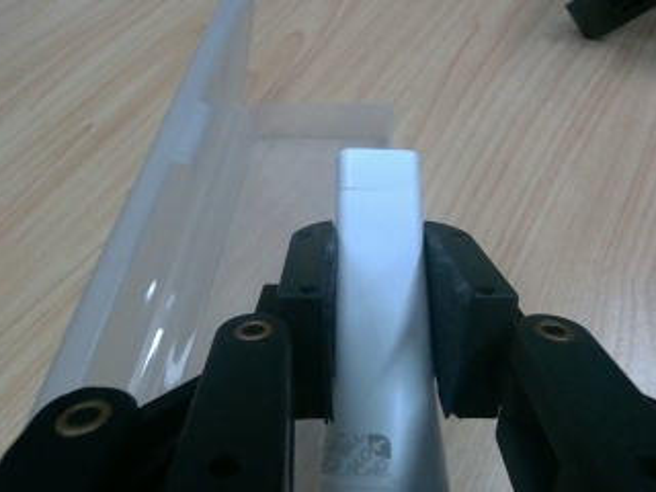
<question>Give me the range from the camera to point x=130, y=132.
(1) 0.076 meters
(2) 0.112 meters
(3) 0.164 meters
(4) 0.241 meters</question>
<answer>(4) 0.241 meters</answer>
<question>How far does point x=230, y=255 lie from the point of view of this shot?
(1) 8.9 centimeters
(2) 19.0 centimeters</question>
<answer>(2) 19.0 centimeters</answer>
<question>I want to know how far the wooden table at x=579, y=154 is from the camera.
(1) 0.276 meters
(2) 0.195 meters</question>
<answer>(2) 0.195 meters</answer>
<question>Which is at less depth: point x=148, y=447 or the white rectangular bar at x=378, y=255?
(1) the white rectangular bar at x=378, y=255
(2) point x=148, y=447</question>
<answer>(2) point x=148, y=447</answer>
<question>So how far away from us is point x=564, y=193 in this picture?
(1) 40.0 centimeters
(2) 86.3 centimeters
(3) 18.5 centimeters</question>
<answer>(3) 18.5 centimeters</answer>
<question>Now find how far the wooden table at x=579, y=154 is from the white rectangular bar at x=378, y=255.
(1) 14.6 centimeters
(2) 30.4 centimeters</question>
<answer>(1) 14.6 centimeters</answer>
